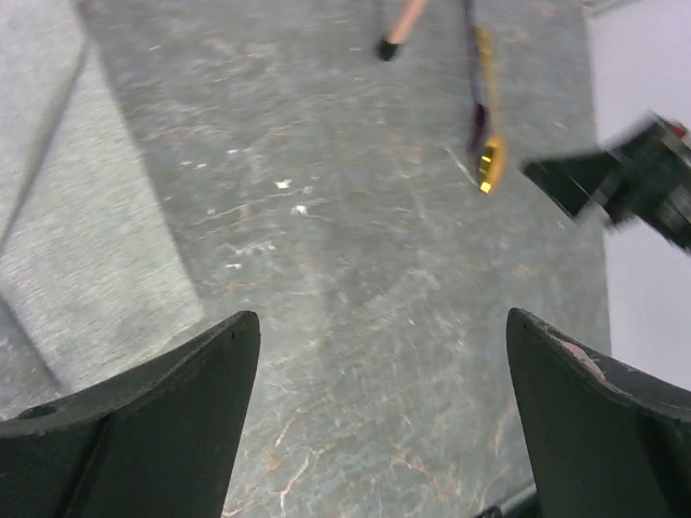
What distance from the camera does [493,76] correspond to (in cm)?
56.4

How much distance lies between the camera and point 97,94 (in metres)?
0.300

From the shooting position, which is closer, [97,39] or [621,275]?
[97,39]

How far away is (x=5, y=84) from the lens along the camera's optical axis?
27.3 centimetres

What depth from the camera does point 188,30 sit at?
33.6cm

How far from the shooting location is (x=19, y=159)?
27.5cm

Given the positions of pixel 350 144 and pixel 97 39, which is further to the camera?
pixel 350 144

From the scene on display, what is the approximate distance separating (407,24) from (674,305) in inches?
24.07

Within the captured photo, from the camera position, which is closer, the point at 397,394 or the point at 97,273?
the point at 97,273

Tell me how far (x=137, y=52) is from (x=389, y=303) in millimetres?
279

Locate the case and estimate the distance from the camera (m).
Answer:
(72, 227), 0.289 m

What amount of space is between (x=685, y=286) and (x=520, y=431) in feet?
1.218

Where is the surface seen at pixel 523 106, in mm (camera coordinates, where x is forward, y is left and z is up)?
(602, -237, 203)

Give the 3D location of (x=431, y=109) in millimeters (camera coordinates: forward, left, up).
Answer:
(488, -92, 158)

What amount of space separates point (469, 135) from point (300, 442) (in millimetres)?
372

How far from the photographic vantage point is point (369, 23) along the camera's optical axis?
44.0cm

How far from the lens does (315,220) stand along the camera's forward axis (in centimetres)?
39.3

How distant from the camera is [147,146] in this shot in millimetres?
316
